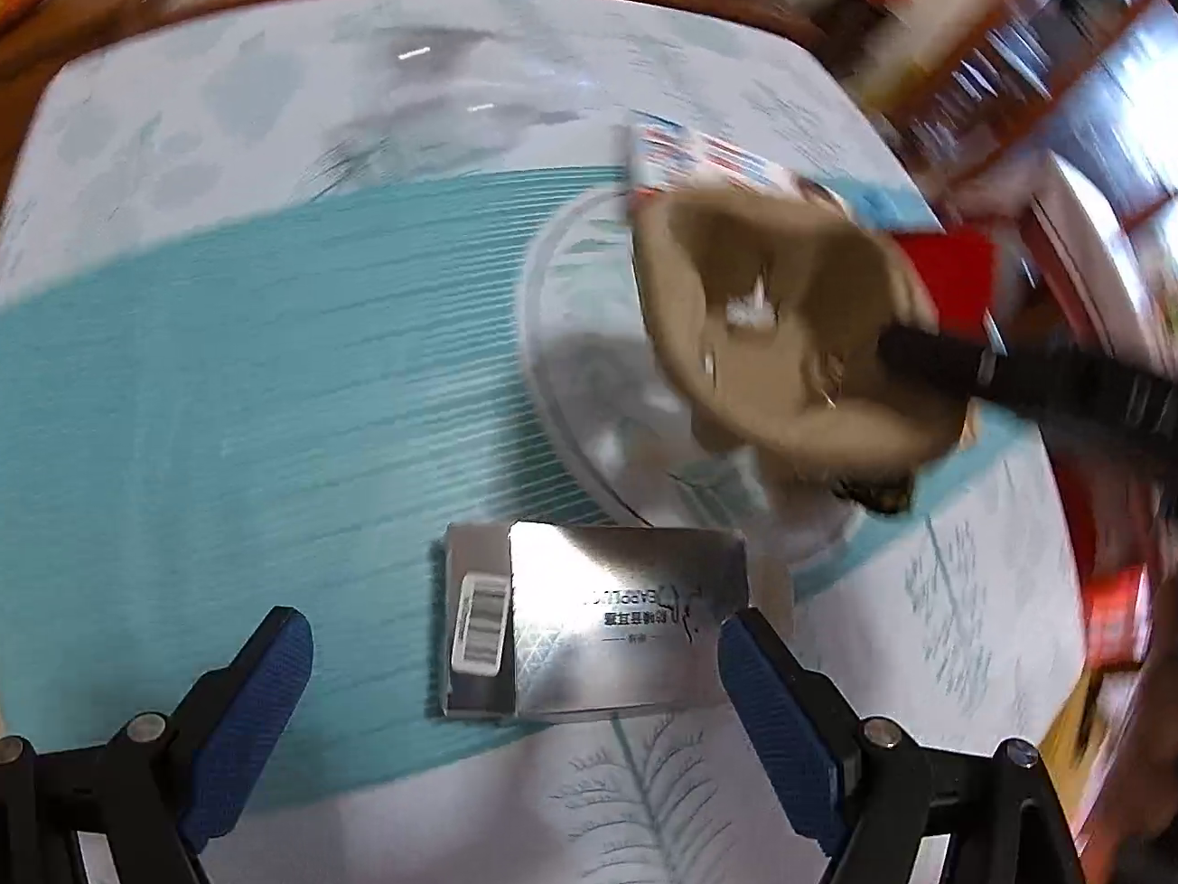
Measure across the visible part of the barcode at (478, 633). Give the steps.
Physical size ≈ 3.0 cm
Edges: (474, 673), (486, 574)
Size in the image = √((486 − 474)² + (673 − 574)²) = 100 px
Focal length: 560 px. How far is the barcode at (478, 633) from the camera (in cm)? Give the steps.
Depth = focal length × physical size ÷ size in the image = 560 × 3.0 ÷ 100 = 16.8 cm
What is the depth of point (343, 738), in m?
0.152
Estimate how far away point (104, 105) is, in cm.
19.6
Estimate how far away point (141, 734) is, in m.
0.065
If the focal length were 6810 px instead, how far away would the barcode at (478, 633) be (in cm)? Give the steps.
Depth = focal length × physical size ÷ size in the image = 6810 × 3.0 ÷ 100 = 204.3 cm
